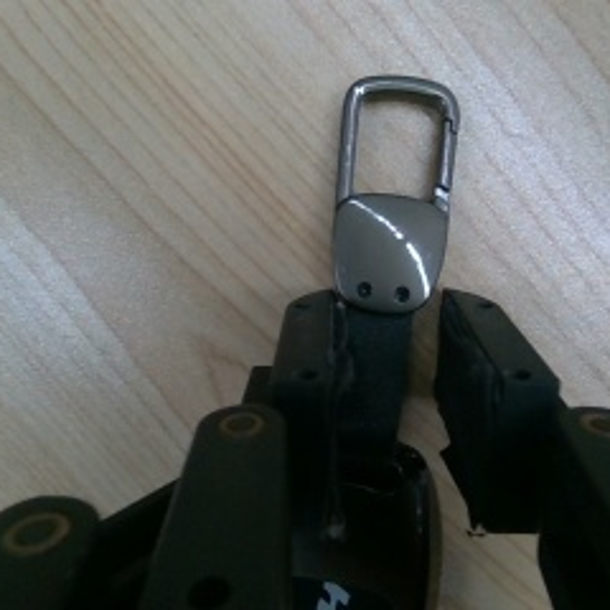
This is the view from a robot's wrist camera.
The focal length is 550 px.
In reality, the grey metal carabiner clip at column 390, row 230 is 0.020 m wide.
The estimated depth of the grey metal carabiner clip at column 390, row 230 from the camera is 0.099 m.
